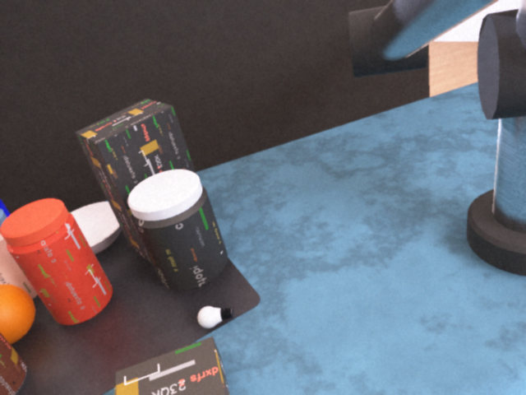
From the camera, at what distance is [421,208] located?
21.37 inches

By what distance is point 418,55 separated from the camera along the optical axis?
0.569m

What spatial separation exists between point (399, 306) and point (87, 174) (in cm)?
69.7

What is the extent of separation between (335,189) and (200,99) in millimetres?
403

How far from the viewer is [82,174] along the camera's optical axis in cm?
91.0

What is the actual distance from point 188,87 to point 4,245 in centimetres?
47.8

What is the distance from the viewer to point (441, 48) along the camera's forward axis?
2.736m

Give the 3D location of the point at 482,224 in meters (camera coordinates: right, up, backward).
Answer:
(0.216, -0.026, -0.448)

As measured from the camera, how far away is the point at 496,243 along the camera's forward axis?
42.6 centimetres

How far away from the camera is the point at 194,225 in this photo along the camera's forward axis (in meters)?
0.468

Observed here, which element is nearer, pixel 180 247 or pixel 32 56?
pixel 180 247

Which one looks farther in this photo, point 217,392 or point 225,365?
point 225,365

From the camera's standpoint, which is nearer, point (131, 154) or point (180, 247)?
point (180, 247)

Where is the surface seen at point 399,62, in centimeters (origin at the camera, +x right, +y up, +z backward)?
(17.4, 17.2, -57.9)

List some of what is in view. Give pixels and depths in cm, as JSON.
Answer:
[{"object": "jar", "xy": [57, 261], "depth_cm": 45.4}]

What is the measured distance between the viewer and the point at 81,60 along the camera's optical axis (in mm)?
807

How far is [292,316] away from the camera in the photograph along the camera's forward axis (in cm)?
44.8

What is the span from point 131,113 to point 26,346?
28.1 centimetres
